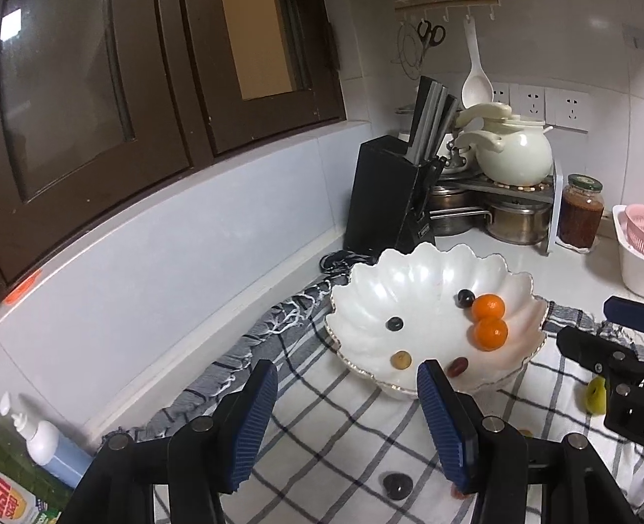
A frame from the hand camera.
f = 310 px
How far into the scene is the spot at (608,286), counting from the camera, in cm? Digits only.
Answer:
36.6
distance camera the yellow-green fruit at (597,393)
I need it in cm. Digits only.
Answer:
20.0
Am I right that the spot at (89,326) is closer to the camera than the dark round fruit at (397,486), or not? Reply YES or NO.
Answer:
NO.
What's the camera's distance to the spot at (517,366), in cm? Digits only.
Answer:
24.9
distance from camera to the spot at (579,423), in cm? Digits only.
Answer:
20.9
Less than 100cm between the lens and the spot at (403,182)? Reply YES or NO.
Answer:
YES.
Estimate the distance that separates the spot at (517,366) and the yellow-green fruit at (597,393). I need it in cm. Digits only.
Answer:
11.2
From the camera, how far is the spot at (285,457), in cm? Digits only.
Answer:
28.1
